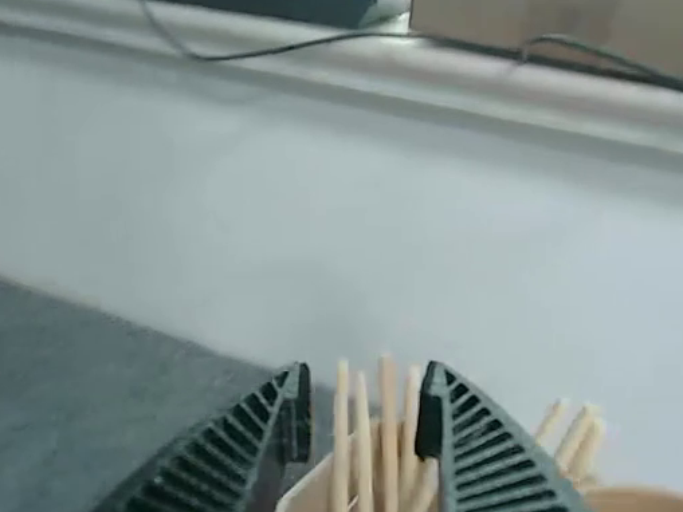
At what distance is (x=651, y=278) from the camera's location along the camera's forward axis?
345 mm

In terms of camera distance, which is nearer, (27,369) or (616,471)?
(616,471)

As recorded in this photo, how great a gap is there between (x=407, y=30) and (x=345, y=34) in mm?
33

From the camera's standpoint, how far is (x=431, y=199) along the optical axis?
1.235 feet

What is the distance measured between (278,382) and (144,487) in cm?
3.8

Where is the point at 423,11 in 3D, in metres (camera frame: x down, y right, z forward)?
(-0.124, 0.041, 0.308)

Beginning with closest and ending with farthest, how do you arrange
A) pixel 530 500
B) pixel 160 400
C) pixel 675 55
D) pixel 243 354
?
pixel 530 500 < pixel 675 55 < pixel 160 400 < pixel 243 354

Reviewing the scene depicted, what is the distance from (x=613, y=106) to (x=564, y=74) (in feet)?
0.090

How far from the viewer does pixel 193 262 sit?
478 millimetres

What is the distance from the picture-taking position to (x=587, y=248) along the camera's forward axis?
0.351m

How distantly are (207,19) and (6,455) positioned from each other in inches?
11.65

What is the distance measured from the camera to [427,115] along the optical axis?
1.157 feet

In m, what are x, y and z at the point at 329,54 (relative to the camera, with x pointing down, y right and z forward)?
(-0.108, -0.006, 0.327)

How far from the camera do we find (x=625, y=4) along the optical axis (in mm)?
265

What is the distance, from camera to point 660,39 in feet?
0.869

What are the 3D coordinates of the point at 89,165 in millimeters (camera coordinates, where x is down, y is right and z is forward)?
(-70, -195, 474)

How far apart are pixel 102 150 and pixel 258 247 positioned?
0.460ft

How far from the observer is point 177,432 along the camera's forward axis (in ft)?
1.372

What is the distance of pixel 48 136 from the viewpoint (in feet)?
1.563

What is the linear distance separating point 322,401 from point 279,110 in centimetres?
22.0

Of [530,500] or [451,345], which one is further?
[451,345]

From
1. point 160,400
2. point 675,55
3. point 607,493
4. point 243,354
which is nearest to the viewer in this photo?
point 607,493

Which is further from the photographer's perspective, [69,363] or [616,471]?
[69,363]
